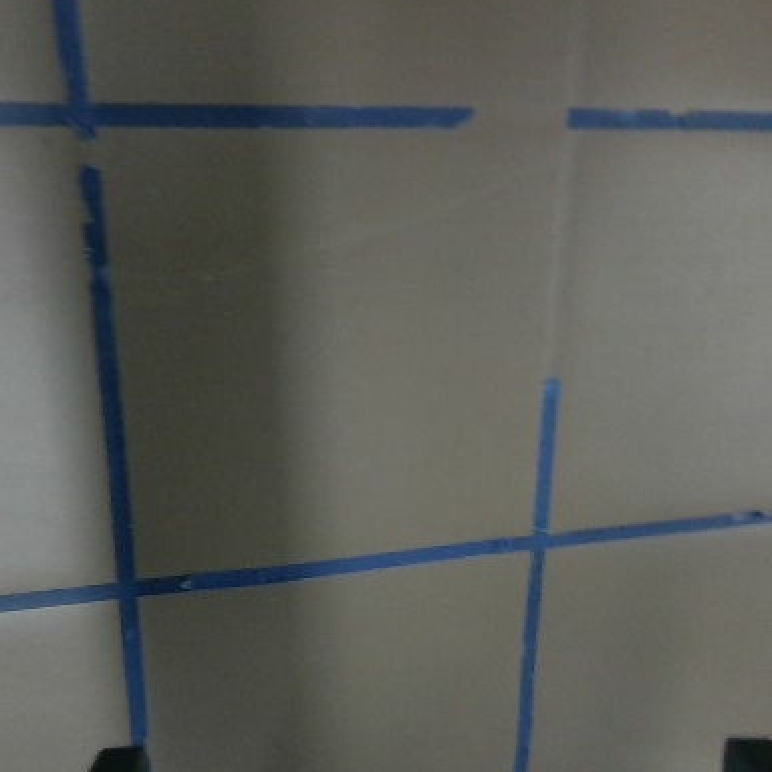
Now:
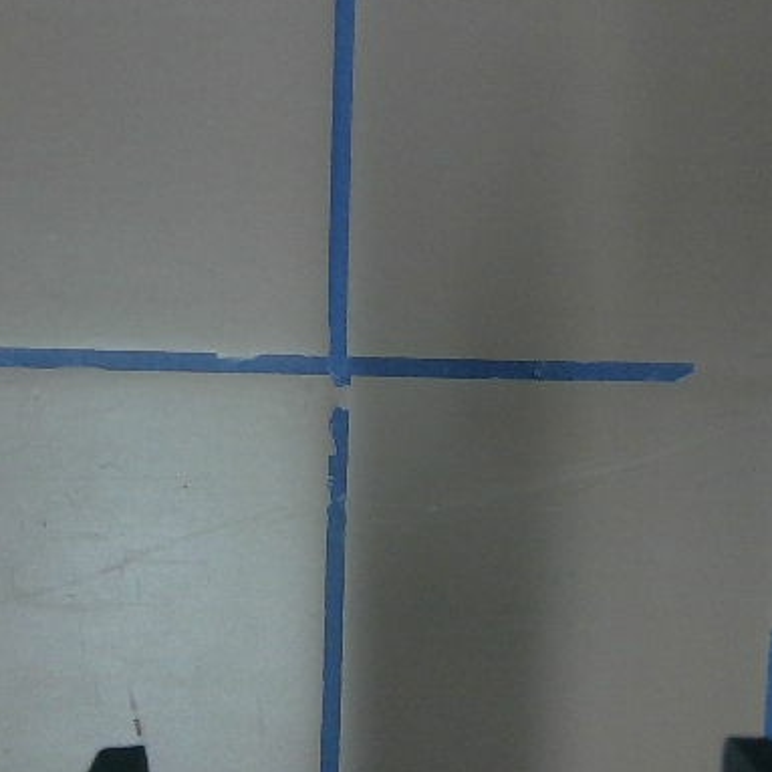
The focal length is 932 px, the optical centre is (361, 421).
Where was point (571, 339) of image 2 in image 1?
[345, 82]
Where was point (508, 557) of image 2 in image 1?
[290, 324]
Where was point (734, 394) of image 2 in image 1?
[513, 139]
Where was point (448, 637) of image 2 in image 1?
[232, 410]
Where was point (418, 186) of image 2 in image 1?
out of view
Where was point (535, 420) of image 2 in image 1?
[310, 175]
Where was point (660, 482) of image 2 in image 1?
[440, 237]
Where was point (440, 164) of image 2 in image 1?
out of view
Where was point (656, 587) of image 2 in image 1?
[437, 343]
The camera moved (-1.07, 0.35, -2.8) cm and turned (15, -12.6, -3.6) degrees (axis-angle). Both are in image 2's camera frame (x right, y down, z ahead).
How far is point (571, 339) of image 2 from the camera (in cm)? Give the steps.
Same point in image 1: (345, 82)
Lens distortion: small
Without the rotation = (345, 82) rotated by (-15, 12.6, 3.6) degrees = (562, 342)
Disparity in x = 562 - 571 = -9 px, too small to triangulate
Depth by eye ≈ 48.6 cm
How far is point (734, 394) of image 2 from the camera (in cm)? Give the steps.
Same point in image 1: (513, 139)
Lens distortion: small
Without the rotation = (513, 139) rotated by (-15, 12.6, 3.6) degrees = (735, 399)
Disparity in y = 399 - 394 = 5 px, too small to triangulate
Depth by eye ≈ 49.1 cm
